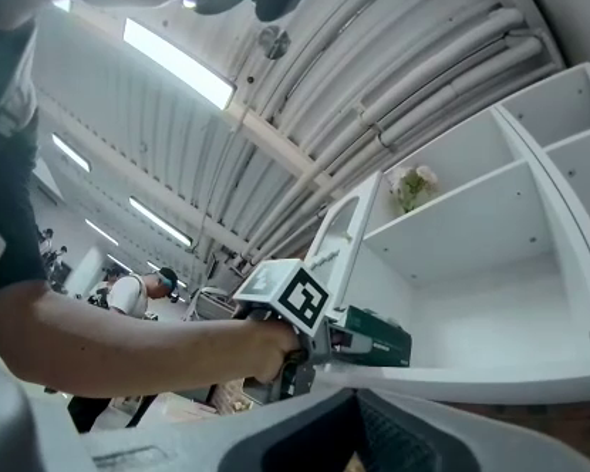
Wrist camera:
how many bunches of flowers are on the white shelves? there is one bunch of flowers.
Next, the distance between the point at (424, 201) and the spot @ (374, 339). about 1.6 feet
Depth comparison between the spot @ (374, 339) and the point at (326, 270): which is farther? the point at (326, 270)
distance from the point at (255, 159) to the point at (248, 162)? about 0.4 feet
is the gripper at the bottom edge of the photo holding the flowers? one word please no
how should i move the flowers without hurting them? lift gently from the base
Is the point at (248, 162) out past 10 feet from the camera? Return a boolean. false
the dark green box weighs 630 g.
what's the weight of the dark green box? 630 g
